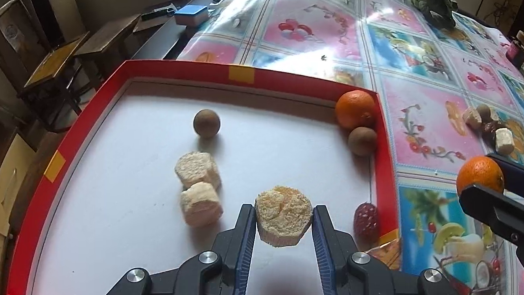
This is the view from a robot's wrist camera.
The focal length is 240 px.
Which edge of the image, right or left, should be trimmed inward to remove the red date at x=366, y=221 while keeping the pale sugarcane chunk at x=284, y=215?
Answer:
right
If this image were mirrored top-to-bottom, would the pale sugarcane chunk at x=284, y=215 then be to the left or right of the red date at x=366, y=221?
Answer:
left
